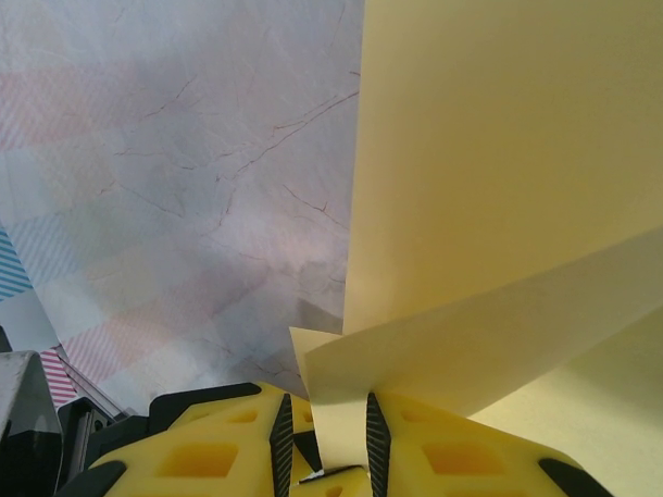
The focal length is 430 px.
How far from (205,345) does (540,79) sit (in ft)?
0.63

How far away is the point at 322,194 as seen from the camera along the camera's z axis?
12.0 cm

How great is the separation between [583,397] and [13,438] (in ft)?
0.41

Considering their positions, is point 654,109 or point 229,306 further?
point 229,306

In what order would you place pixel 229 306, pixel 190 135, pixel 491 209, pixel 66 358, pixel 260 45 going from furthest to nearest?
pixel 66 358, pixel 229 306, pixel 190 135, pixel 260 45, pixel 491 209

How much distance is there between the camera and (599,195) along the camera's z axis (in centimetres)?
7.5

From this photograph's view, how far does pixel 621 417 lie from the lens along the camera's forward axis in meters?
0.09

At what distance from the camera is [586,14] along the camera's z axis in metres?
0.07

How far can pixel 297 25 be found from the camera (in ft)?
0.34

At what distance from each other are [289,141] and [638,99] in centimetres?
8.0

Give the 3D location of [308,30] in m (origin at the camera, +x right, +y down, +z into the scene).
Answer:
(-0.006, -0.052, 0.102)

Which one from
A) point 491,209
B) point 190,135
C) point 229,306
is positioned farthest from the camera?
point 229,306

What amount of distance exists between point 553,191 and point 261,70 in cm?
8.1

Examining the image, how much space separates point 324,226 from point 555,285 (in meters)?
0.06

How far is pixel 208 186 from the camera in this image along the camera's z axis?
157 millimetres

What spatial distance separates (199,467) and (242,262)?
3.94 inches

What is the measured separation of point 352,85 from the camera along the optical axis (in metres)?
0.10

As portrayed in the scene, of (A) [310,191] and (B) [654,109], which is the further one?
(A) [310,191]

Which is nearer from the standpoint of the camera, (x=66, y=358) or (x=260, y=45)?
(x=260, y=45)

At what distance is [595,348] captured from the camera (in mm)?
87

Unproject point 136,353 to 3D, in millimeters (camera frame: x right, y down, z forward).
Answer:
(-145, 78, 312)

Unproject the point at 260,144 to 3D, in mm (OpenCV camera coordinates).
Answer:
(-22, -32, 129)

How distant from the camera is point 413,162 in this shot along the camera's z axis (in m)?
0.10
